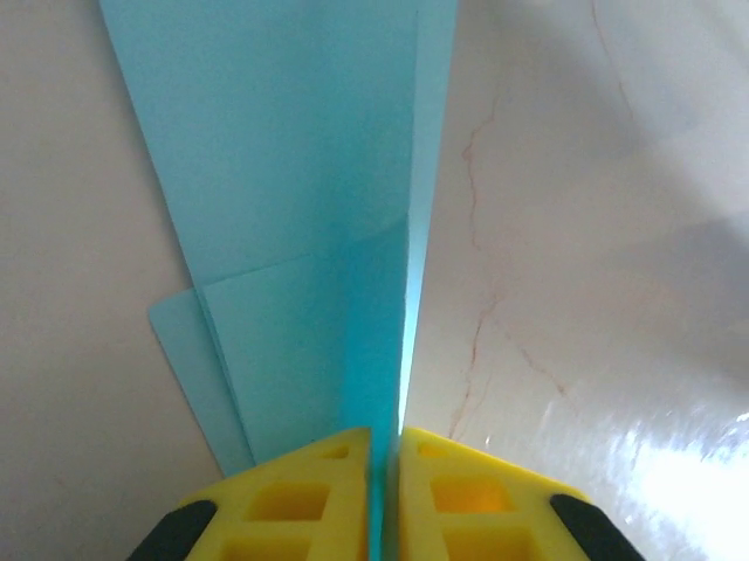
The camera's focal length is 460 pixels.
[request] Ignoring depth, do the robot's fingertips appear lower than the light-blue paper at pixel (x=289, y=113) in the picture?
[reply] Yes.
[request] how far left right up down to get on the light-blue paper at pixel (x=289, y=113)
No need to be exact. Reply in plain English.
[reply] Roughly 23 mm left and 60 mm up.
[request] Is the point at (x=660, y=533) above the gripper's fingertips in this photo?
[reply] No.
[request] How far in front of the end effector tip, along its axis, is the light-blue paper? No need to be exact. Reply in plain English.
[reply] Approximately 49 mm.
